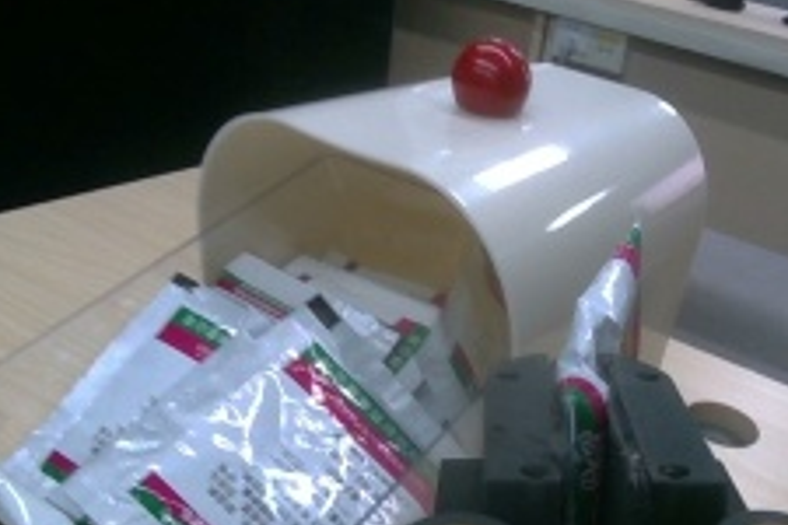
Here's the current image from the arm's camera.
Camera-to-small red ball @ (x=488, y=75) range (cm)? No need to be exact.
24 centimeters.
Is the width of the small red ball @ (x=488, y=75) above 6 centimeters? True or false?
False.
